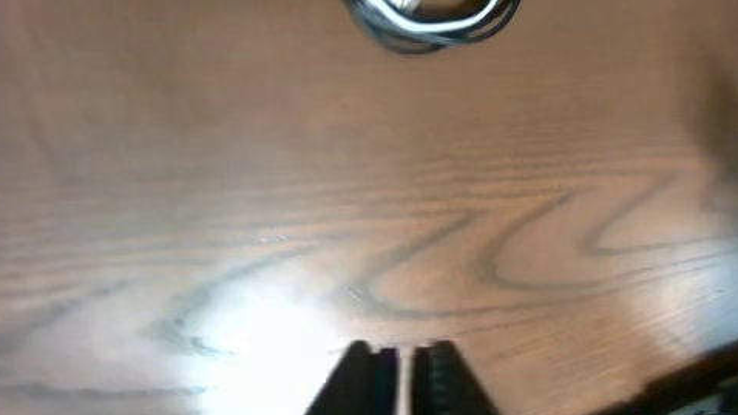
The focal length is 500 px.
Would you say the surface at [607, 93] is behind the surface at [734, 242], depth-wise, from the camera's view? no
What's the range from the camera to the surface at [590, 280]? The camera is 39.8 centimeters from the surface at [590, 280].
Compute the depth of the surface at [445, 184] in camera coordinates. Close to 33.5 centimeters.
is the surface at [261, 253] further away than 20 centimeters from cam yes
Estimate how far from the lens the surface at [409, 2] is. I'd say 30.0 centimeters.
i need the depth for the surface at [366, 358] Depth: 8.4 centimeters.
